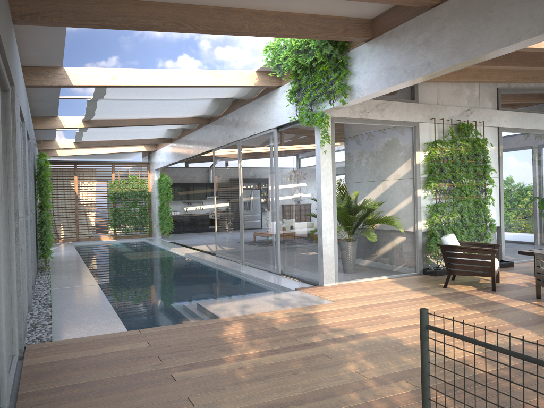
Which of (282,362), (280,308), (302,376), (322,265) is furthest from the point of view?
(322,265)

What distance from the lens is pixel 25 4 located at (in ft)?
14.4

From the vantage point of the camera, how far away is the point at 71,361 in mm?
4105

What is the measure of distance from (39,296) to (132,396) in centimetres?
461

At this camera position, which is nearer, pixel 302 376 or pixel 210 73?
pixel 302 376

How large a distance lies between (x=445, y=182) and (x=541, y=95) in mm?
3368

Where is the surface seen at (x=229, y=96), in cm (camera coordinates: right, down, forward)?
(-86, -216, 952)

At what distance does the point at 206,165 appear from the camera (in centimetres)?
2240

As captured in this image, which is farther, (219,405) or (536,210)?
(536,210)

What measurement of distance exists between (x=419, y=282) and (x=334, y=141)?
2.60m

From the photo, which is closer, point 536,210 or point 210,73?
point 210,73

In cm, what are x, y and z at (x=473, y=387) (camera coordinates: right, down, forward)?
(142, 129, 333)

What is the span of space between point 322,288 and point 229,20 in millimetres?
4040

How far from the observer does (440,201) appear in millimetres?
8429

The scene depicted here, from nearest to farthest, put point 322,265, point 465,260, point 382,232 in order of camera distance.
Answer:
1. point 465,260
2. point 322,265
3. point 382,232

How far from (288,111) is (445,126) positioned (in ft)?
9.42

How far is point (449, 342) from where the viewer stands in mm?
4361

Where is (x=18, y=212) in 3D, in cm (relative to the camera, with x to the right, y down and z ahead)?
(-235, 8, 437)

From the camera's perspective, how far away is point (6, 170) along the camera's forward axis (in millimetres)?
4078

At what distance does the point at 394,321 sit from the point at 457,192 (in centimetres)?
394

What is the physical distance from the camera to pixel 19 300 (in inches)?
170

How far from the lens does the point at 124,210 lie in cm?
1897

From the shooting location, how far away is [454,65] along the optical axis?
489 cm
